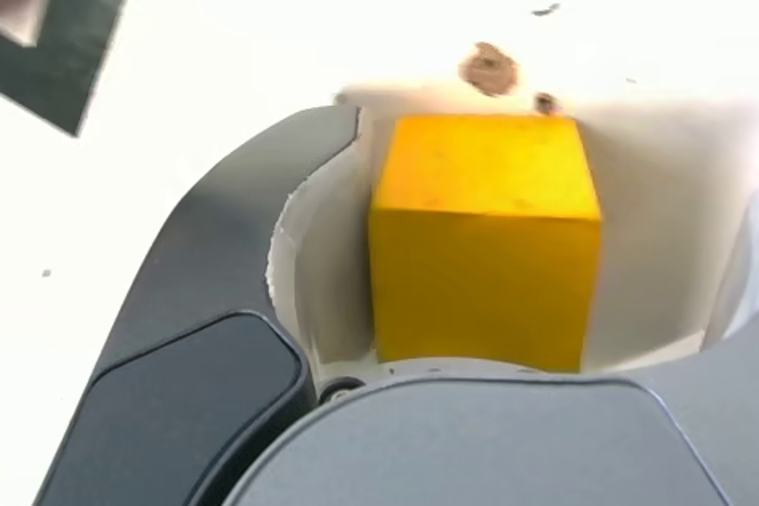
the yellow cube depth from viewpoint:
108mm.
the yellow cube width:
39mm.
